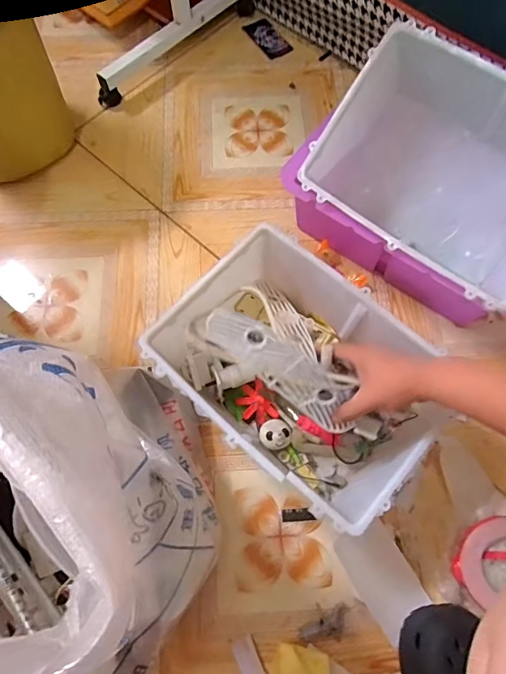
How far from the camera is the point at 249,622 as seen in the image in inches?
22.69

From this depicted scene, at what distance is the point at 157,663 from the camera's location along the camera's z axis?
55.8 cm

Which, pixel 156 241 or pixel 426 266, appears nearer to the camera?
pixel 426 266

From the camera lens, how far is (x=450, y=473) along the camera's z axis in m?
0.630

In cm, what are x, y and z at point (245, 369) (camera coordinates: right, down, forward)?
(-1.1, 4.5, 62.5)

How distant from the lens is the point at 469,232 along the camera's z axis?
0.729 metres

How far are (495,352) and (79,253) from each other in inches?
26.98

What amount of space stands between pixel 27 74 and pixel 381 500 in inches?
30.87

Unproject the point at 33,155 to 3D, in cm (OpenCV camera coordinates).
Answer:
(-38.0, -31.5, 78.9)

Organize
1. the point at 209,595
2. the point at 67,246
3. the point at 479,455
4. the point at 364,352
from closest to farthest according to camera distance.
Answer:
the point at 364,352, the point at 209,595, the point at 479,455, the point at 67,246

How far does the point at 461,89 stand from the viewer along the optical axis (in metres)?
0.622

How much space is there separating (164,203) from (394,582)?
0.675m

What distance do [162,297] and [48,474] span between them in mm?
565

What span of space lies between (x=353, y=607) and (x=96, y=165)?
809mm

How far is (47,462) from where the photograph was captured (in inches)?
7.62

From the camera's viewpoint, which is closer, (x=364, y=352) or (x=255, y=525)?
(x=364, y=352)

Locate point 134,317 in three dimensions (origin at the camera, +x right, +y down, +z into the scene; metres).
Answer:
(-0.190, -0.032, 0.727)

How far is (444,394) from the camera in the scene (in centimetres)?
45.6

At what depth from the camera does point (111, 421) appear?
1.165 feet

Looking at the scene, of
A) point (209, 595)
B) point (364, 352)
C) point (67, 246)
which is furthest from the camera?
point (67, 246)

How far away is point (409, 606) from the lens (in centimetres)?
57.7

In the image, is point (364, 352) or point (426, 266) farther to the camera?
point (426, 266)

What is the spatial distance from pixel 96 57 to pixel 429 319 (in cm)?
80.5
